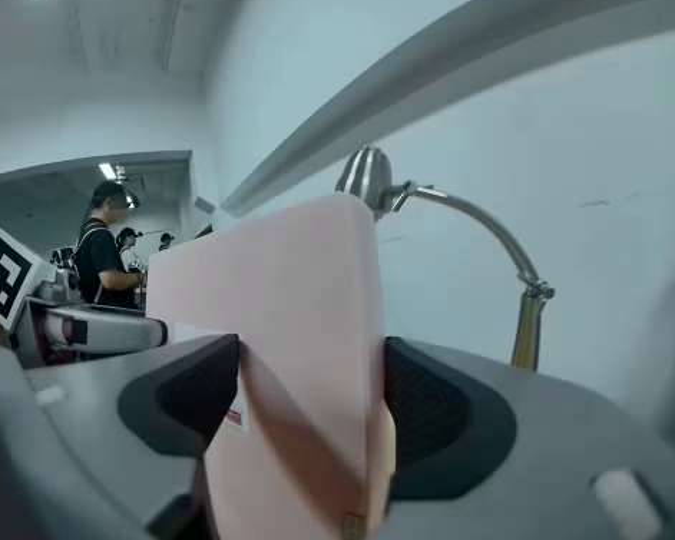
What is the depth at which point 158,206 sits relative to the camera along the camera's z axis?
4.616 meters

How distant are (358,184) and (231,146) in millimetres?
1557

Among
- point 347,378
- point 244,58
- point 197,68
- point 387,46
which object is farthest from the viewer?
point 197,68

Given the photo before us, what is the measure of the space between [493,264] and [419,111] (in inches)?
19.62

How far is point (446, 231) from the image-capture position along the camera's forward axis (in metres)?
0.620

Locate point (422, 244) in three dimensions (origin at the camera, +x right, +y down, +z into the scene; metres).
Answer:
(0.276, -0.079, 0.689)

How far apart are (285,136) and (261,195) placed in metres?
0.695

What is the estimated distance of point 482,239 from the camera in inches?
21.75

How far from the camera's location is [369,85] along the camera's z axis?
0.536 m

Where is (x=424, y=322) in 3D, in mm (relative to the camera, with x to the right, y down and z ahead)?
(311, 192, 761)

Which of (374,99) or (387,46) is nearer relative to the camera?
(387,46)

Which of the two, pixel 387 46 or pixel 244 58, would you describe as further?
pixel 244 58

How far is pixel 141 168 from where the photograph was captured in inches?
106.76

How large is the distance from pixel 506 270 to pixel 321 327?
645 millimetres

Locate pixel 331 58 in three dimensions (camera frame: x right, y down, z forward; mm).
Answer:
(1, -691, 514)

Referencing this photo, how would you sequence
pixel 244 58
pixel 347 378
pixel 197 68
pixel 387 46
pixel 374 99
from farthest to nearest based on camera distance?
pixel 197 68, pixel 244 58, pixel 374 99, pixel 387 46, pixel 347 378

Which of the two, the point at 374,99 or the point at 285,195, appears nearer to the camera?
the point at 374,99

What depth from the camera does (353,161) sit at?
0.603 feet

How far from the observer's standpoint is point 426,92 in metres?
0.502

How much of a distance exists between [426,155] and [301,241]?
66.7 centimetres

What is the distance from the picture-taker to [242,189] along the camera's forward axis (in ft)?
4.683

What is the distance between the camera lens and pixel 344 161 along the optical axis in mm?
812

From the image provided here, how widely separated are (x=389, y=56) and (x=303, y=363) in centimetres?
69.9
